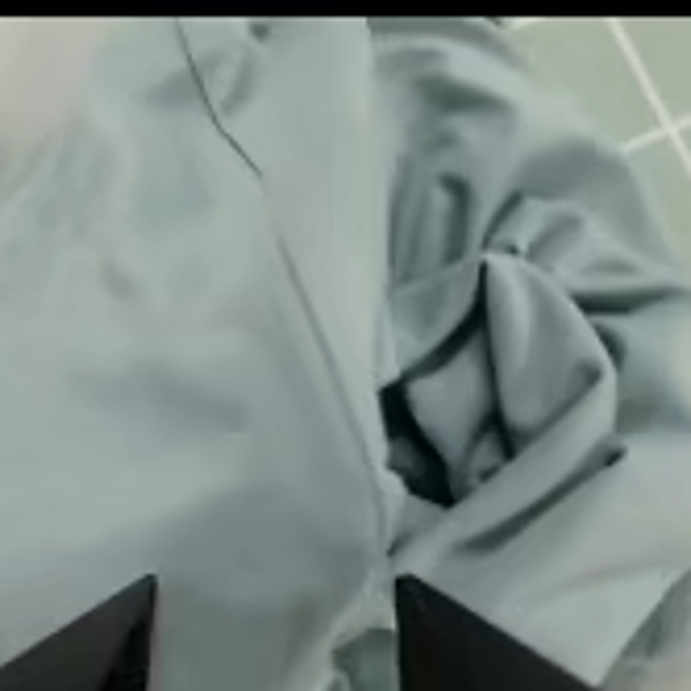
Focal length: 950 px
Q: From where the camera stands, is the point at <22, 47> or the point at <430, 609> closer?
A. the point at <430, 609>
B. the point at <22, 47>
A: A
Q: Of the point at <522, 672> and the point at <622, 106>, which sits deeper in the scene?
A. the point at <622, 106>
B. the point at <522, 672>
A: A
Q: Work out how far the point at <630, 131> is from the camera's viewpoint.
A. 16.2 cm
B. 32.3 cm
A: B
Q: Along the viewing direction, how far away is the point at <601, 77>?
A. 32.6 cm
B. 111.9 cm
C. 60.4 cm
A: A
